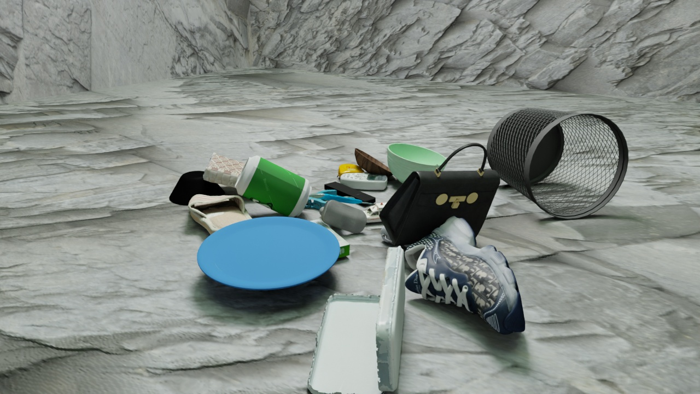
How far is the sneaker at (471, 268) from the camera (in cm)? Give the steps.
Edges: (404, 252), (522, 306)
Actual span across the line of sight ≈ 19.2 cm
Apparent span = sqrt((522 - 404)^2 + (306 - 252)^2) = 130 px
Focal length ≈ 500 px
Distance from the camera = focal length * actual span / apparent span = 500 * 19.2 / 130 = 73.8 cm
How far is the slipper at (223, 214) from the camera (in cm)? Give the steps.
Edges: (190, 215), (250, 215)
Actual span across the line of sight ≈ 11.8 cm
Apparent span = 250 - 190 = 60 px
Distance from the camera = focal length * actual span / apparent span = 500 * 11.8 / 60 = 98.3 cm
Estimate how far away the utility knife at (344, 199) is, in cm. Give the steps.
Edges: (309, 197), (370, 202)
Actual span across the line of sight ≈ 12.4 cm
Apparent span = sqrt((370 - 309)^2 + (202 - 197)^2) = 61 px
Distance from the camera = focal length * actual span / apparent span = 500 * 12.4 / 61 = 101.6 cm
